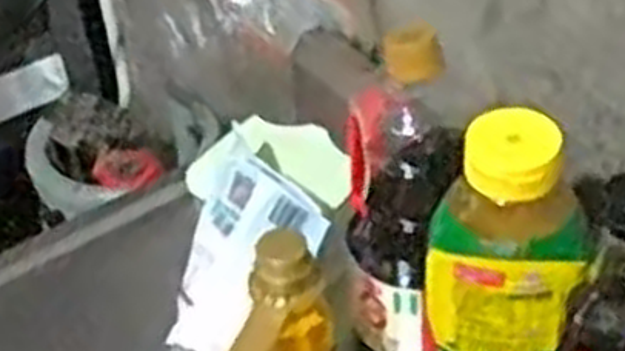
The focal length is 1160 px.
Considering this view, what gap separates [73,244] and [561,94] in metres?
0.436

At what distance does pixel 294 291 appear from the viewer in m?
0.668

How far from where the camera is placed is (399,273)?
769 millimetres

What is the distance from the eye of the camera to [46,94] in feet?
5.181

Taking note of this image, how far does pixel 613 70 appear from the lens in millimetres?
732

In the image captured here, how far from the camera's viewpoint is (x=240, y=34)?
1231 millimetres

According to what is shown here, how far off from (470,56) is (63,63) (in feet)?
2.761

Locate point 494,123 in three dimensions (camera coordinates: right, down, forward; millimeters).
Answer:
(103, -29, 645)

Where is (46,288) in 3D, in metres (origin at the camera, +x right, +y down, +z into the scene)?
(-0.220, 0.094, 0.980)

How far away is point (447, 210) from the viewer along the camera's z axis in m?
0.682

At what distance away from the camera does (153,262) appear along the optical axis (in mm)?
1009

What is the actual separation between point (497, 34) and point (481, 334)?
230mm

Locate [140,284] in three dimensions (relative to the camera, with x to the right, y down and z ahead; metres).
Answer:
(-0.148, 0.094, 1.011)

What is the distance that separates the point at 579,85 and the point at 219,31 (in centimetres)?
59.7

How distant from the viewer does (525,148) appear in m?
0.637

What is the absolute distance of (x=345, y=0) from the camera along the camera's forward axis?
1006 millimetres
